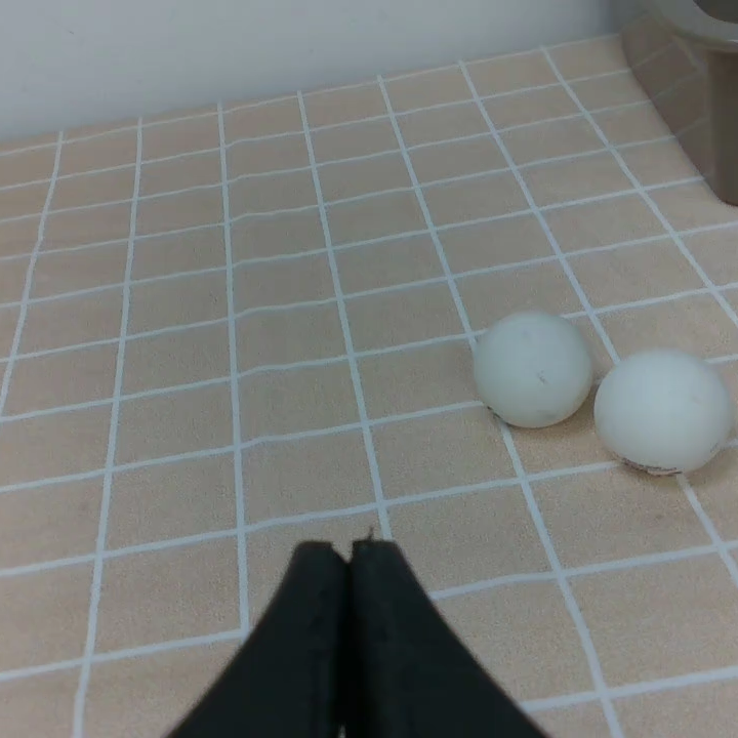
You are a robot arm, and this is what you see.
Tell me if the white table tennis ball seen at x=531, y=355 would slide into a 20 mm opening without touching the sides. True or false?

False

